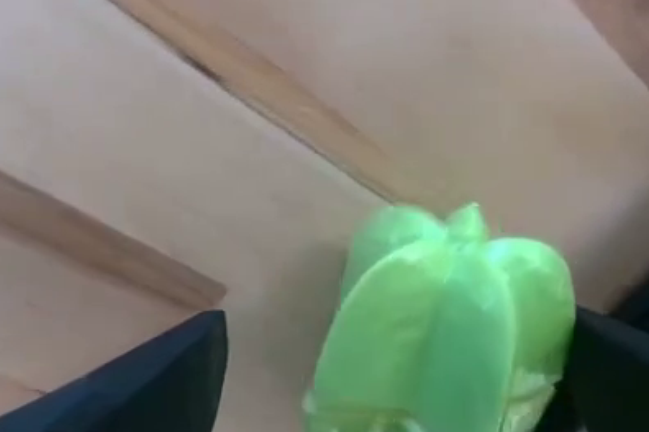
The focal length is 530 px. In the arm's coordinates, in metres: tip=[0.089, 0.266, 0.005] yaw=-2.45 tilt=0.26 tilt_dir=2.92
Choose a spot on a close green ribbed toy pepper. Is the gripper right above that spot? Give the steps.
Close green ribbed toy pepper: at (448, 360)
Where the gripper would land: (398, 330)
Gap right in the picture ≈ 0.004 m
Gap up in the picture ≈ 0.005 m (measured parallel to the ground, though from here the point appears below the landing spot)
Picture right, in the arm's axes = (cos(yaw), sin(yaw)) = (cos(-2.45), sin(-2.45)) = (-0.770, -0.638)
Picture up, in the arm's axes = (-sin(yaw), cos(yaw)) = (0.638, -0.770)
Move = gap right × picture right + gap up × picture up = 0.004 × (-0.770, -0.638) + 0.005 × (0.638, -0.770) = (0.000, -0.006) m
Target = tip + move = (0.089, 0.266) + (0.000, -0.006) = (0.089, 0.260) m
Distance to move = √(0.000² + (-0.006)²) = 0.006 m
Lined up (within 0.02 m)? 0.006 < 0.02, so yes
